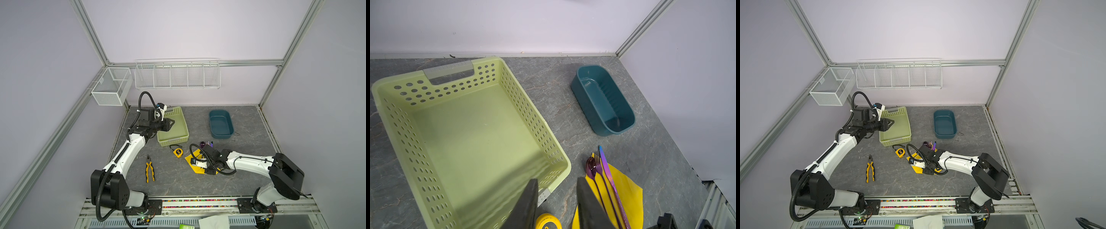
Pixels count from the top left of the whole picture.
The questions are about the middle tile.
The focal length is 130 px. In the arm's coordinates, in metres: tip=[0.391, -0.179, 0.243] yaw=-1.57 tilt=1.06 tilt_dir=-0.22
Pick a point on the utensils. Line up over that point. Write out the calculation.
Utensils: at (599, 168)
Spot straight below the gripper: (515, 195)
Offset right in the image ≈ 0.228 m
Offset up in the image ≈ 0.062 m
Image right, in the arm's axes = (cos(yaw), sin(yaw)) = (cos(-1.57), sin(-1.57)) = (0.001, -1.000)
Image up, in the arm's axes = (-sin(yaw), cos(yaw)) = (1.000, 0.001)
Move = offset right × image right + offset up × image up = 0.228 × (0.001, -1.000) + 0.062 × (1.000, 0.001) = (0.062, -0.228) m
Target = tip + move = (0.391, -0.179) + (0.062, -0.228) = (0.453, -0.407) m
Distance to move = √(0.062² + (-0.228)²) = 0.236 m
Lined up before moving (within 0.02 m)? 0.236 ≥ 0.02, so no
